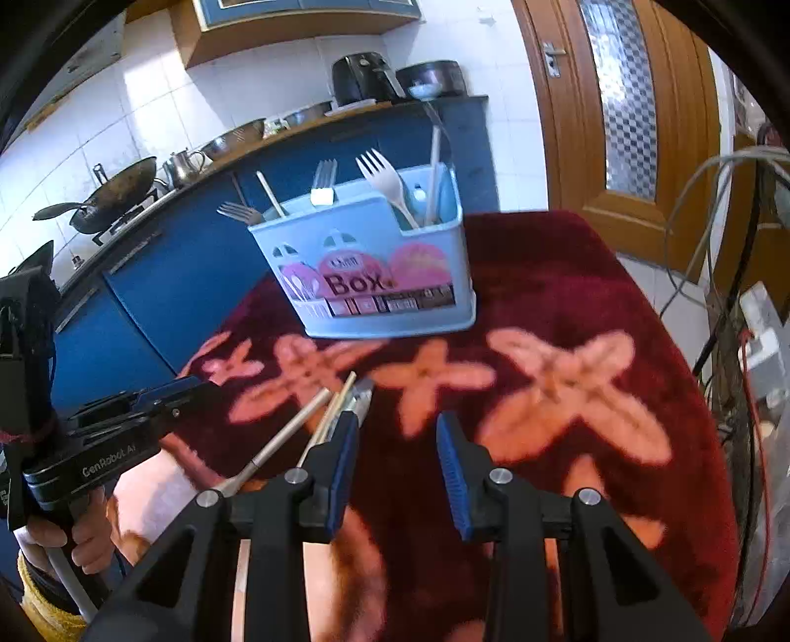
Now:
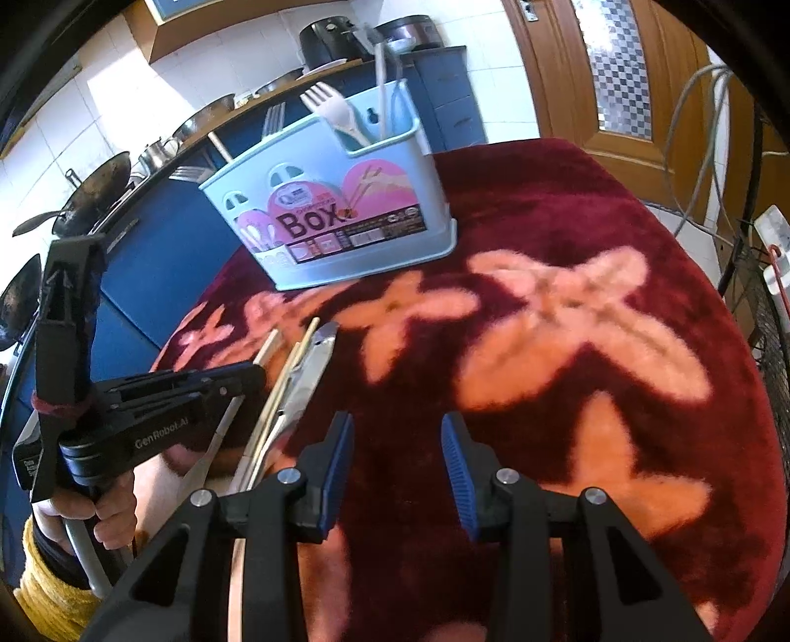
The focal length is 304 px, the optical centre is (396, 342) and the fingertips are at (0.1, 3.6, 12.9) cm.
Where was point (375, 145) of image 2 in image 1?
[424, 229]
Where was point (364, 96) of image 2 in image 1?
[415, 173]
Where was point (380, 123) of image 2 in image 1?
[427, 203]
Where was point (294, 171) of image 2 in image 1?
[347, 238]
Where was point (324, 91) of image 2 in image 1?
[378, 160]
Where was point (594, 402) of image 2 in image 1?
[580, 462]
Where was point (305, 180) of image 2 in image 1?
[358, 251]
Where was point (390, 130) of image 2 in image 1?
[435, 213]
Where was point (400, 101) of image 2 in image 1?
[448, 187]
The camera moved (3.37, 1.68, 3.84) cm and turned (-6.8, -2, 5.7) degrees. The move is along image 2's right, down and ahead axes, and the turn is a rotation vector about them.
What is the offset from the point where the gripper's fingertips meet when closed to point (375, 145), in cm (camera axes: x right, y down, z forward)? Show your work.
In image 1: (424, 229)
Lens distortion: too large to triangulate
Depth ≈ 16.7 cm
Right of the camera ≈ -1.4 cm
Down from the camera ≈ -12.8 cm
From the fingertips = (right, down, depth) - fingertips = (-1.4, -12.8, 16.7) - (0.1, 3.6, 12.9) = (-1.5, -16.4, 3.8) cm
Would the fingertips close on that exact spot? no
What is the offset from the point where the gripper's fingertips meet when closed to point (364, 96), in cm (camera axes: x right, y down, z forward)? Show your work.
In image 1: (415, 173)
Lens distortion: too large to triangulate
Depth ≈ 18.1 cm
Right of the camera ≈ -2.5 cm
Down from the camera ≈ -19.6 cm
From the fingertips = (right, down, depth) - fingertips = (-2.5, -19.6, 18.1) - (0.1, 3.6, 12.9) = (-2.6, -23.2, 5.2) cm
Would the fingertips close on that exact spot? no
